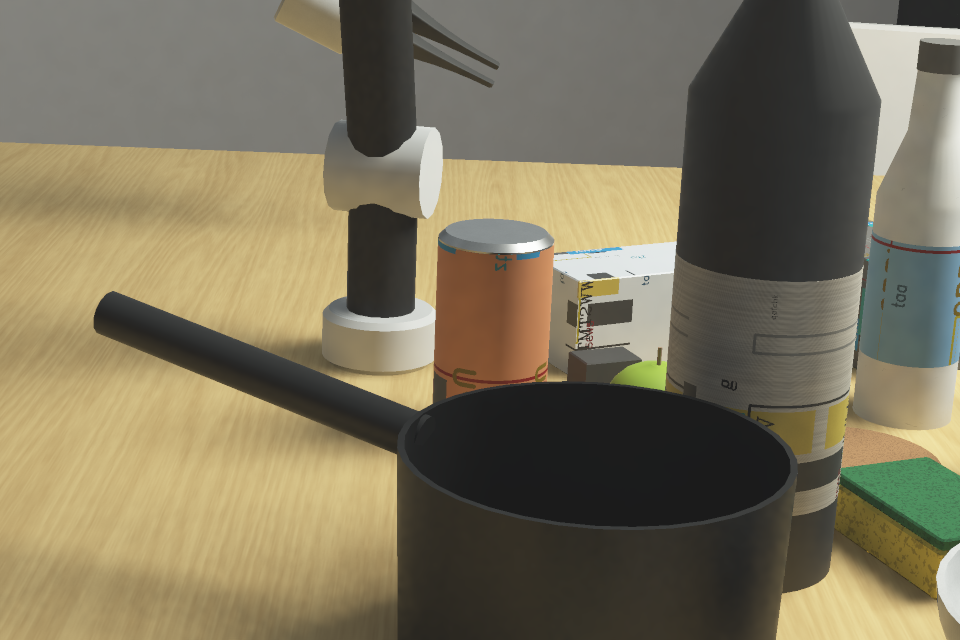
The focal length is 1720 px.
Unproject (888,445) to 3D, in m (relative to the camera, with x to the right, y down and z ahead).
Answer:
(0.239, 0.073, 1.003)

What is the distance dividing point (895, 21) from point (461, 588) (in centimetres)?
503.8

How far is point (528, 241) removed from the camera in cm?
95.3

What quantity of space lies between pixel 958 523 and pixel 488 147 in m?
3.871

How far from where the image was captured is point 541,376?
3.219ft

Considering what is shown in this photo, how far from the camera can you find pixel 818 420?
2.617ft

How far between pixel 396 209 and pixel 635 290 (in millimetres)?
164

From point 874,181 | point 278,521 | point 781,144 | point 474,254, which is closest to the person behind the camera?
point 781,144

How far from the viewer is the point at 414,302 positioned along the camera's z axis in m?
1.117

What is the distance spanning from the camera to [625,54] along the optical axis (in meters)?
4.837

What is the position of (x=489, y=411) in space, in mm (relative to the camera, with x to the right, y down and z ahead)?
(4, 43, 799)

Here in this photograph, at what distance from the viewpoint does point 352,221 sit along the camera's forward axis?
109.0cm

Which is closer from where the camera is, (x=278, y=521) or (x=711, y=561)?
(x=711, y=561)

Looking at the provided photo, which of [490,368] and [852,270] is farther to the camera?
[490,368]

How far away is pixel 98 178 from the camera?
1.597 metres

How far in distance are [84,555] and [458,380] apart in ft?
0.792

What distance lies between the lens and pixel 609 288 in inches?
43.23
